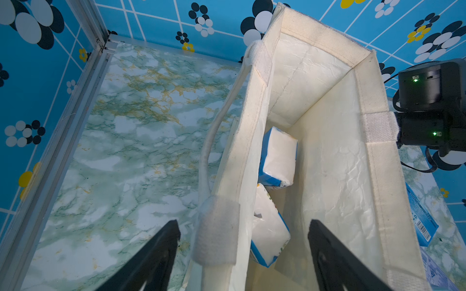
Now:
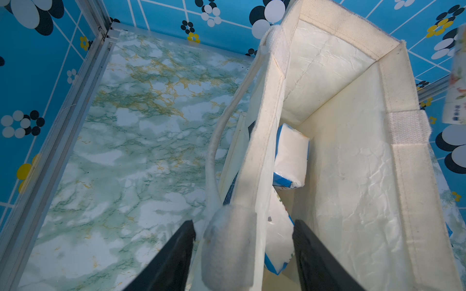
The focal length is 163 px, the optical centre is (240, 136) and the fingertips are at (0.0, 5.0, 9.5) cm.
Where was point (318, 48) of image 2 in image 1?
[300, 57]
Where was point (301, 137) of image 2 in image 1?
[289, 139]
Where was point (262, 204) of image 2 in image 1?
[247, 197]
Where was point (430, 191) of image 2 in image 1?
[399, 183]
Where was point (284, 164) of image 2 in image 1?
[273, 164]
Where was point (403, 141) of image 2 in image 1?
[376, 139]
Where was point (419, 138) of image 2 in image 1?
[388, 136]
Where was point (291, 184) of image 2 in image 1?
[281, 183]
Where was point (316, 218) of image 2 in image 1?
[302, 214]
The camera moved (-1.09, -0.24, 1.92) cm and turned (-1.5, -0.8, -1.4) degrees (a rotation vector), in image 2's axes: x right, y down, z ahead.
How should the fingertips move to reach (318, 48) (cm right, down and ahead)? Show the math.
Same point in image 1: (300, 57)
Lens distortion: small
Without the rotation = (300, 57) rotated by (1.5, 0.8, 1.4) degrees = (305, 53)
Disparity in x = 305 − 318 = -13 px
Pixels from centre = 305 − 240 = 65 px
Depth = (focal length × move right − pixels from centre × move ahead) / disparity = (163 × (-1.09) − 65 × 1.92) / (-13) = (-177.67 − 124.8) / (-13) = -302.47 / (-13) = 23.3 cm
Right of the camera ≈ 11.1 cm
Down from the camera ≈ -11.8 cm
From the fingertips = (right, down, depth) − fingertips = (11.1, -11.8, 23.3) − (0.0, 5.0, 9.5) = (11.1, -16.8, 13.8) cm
Between the fingers? no
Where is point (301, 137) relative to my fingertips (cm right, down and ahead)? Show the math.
Same point in image 1: (289, 139)
Lens distortion: small, but non-square pixels can throw off triangulation
Depth by eye ≈ 31.3 cm
Right of the camera = (x − centre x) × depth / focal length = (301 − 240) × 31.3 / 163 = 11.7 cm
Down from the camera = (y − centre y) × depth / focal length = (137 − 136) × 31.3 / 163 = 0.2 cm
From the fingertips = (right, down, depth) − fingertips = (11.7, 0.2, 31.3) − (0.0, 5.0, 9.5) = (11.7, -4.8, 21.8) cm
Between the fingers? no
